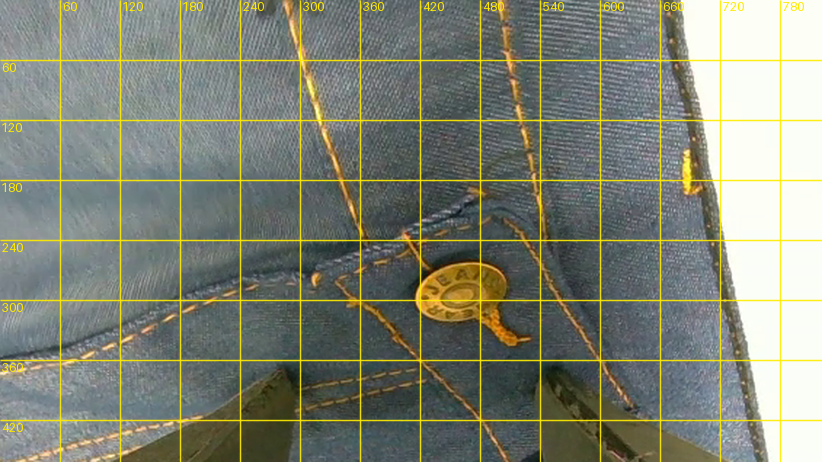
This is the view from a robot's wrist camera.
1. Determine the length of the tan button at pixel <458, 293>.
0.02 m
